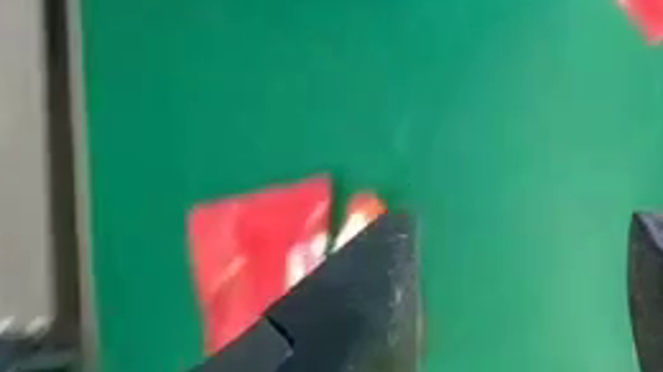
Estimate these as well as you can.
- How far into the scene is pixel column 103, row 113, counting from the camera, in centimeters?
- 47.3 cm from the camera.
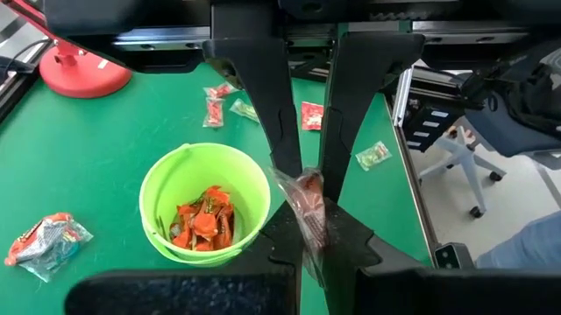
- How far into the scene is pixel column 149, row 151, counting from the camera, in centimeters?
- 47.6 cm from the camera.
